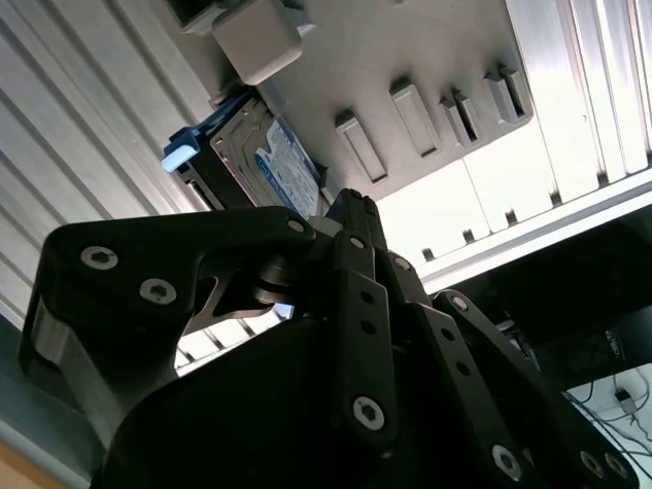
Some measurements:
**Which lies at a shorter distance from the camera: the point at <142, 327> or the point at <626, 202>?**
the point at <142, 327>

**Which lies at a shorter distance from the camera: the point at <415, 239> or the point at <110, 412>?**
the point at <110, 412>

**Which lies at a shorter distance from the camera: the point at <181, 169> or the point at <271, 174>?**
the point at <181, 169>

